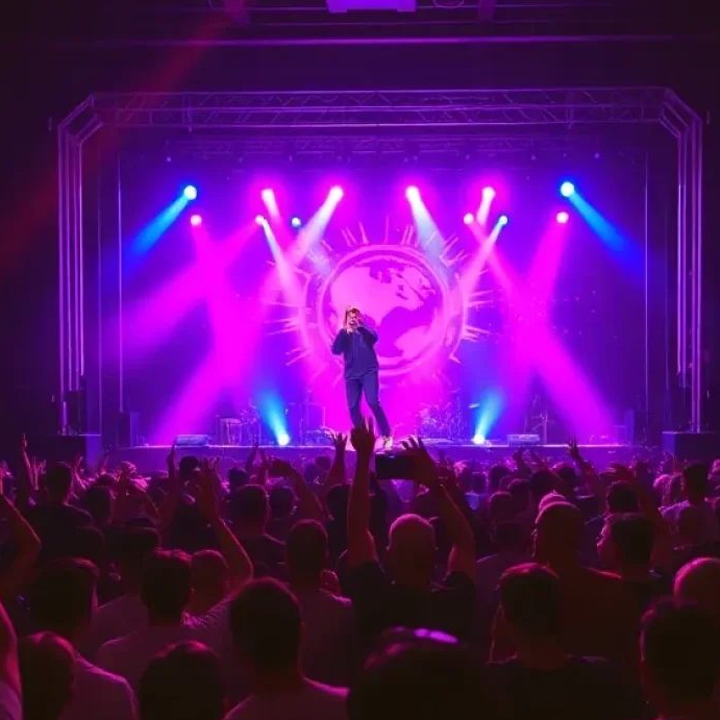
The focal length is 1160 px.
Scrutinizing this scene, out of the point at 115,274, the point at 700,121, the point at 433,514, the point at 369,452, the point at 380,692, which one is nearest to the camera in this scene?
the point at 380,692

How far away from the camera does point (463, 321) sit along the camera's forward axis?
57.2ft

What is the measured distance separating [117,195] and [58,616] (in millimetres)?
14103

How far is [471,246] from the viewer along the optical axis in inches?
687

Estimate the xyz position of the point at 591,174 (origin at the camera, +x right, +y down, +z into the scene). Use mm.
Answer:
(3401, -2726, 16961)

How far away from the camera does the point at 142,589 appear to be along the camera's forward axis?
2.92m

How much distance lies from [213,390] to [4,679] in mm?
15641

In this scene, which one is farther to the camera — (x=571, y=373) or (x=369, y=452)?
(x=571, y=373)

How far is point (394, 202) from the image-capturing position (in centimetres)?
1754

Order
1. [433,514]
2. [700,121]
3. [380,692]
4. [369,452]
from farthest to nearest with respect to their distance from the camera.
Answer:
[700,121]
[433,514]
[369,452]
[380,692]

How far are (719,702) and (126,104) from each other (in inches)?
508

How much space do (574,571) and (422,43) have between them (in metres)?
9.62

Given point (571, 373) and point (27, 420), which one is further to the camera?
point (571, 373)

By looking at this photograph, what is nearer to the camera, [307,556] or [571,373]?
[307,556]

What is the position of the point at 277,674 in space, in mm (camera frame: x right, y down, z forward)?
(-158, 606, 2228)

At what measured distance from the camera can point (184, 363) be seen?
1752cm

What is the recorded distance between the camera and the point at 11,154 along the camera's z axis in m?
13.6

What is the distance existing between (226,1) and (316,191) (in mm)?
6159

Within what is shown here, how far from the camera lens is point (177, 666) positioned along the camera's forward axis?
1.84m

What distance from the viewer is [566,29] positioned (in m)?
11.9

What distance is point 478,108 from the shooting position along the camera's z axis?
13.7 m

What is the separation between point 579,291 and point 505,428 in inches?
92.0

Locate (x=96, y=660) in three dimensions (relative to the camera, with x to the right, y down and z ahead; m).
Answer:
(-0.68, 0.77, 2.99)
